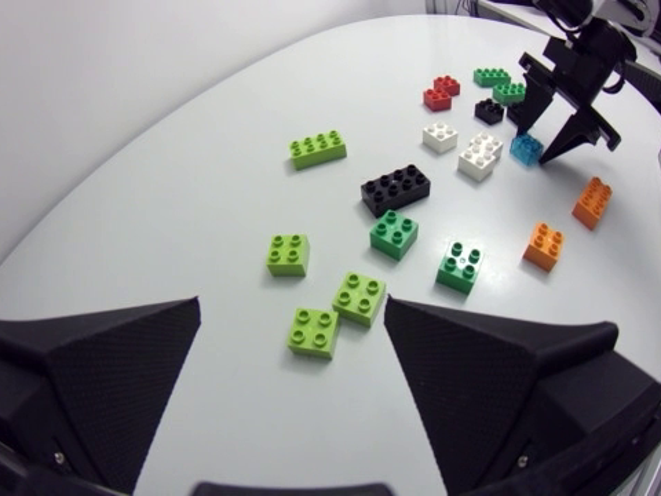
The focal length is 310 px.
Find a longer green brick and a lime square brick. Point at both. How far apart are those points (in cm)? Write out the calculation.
Longer green brick: at (321, 149), depth ≈ 35.0 cm
Lime square brick: at (357, 298), depth ≈ 22.1 cm
Difference across the image ≈ 14.0 cm
Depth difference = 35.0 - 22.1 = 12.9 cm
Distance = √(difference across the image² + depth difference²) = √(14.0² + 12.9²) = 19.0 cm
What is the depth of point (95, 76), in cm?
46.9
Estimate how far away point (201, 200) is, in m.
0.38
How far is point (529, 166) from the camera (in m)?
0.28
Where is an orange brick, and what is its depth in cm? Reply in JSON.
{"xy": [547, 240], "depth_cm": 20.1}
